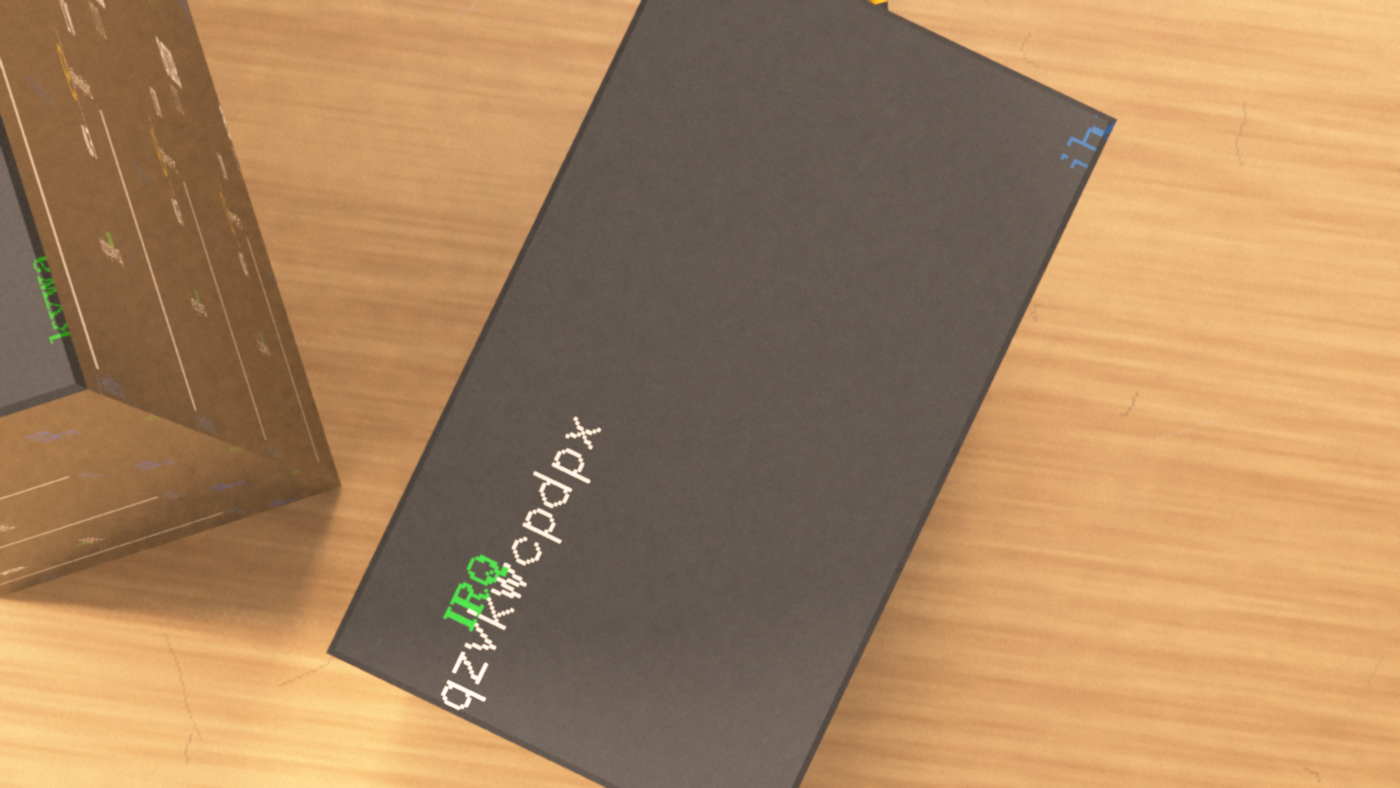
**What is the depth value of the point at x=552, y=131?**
The point at x=552, y=131 lies at roughly 69.7 cm from the camera.

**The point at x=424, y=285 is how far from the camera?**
The point at x=424, y=285 is at a depth of 69.5 cm.

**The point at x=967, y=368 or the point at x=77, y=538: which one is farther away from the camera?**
Of the point at x=967, y=368 and the point at x=77, y=538, the one farther from the camera is the point at x=77, y=538.

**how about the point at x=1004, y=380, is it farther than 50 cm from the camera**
Yes.

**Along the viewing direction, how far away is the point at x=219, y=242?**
From where the picture was taken, the point at x=219, y=242 is about 60.7 cm away.

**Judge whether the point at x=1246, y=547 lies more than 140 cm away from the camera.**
No.

